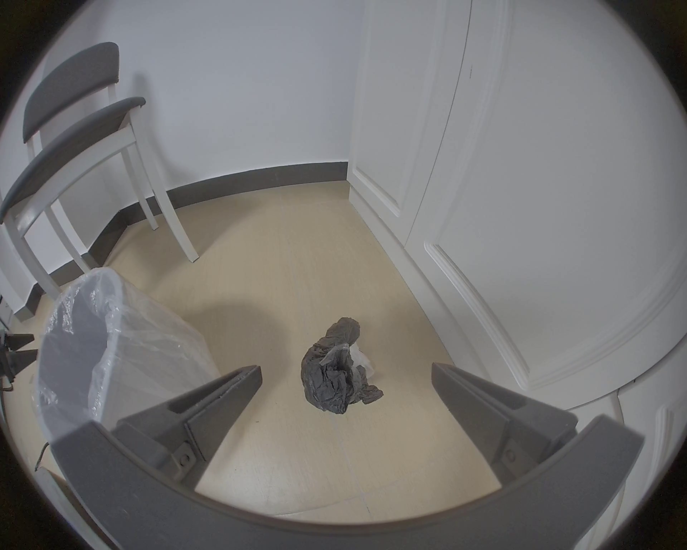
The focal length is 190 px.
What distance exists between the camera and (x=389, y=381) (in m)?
0.30

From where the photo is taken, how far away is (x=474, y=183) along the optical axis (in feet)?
0.68

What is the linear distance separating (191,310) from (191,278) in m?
0.11

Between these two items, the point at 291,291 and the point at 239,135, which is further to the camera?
the point at 239,135

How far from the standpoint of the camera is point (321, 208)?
2.176ft

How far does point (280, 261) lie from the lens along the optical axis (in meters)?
0.47

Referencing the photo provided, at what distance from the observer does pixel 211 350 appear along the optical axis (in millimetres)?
306

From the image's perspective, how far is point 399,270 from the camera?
47.4cm

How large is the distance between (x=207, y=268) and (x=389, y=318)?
1.593 ft

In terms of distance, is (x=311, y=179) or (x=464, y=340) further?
(x=311, y=179)

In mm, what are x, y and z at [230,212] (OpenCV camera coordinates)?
(-427, -240, 614)

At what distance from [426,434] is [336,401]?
0.753 ft

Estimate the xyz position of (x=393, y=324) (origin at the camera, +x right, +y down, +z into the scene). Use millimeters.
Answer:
(108, 103, 383)

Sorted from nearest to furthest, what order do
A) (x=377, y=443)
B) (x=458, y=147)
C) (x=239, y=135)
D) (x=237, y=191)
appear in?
1. (x=458, y=147)
2. (x=377, y=443)
3. (x=239, y=135)
4. (x=237, y=191)

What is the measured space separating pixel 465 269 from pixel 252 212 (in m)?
0.68

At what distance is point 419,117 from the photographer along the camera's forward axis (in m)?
0.26

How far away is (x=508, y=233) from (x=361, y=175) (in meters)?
0.47

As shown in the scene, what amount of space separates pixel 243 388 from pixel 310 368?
12.7 cm

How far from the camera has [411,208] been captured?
0.35 metres

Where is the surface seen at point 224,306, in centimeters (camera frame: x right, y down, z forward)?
(-26.7, 6.9, 37.1)

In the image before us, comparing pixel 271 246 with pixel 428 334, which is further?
pixel 271 246

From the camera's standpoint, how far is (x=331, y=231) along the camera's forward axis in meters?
0.57

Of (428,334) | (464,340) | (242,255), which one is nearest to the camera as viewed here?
(464,340)
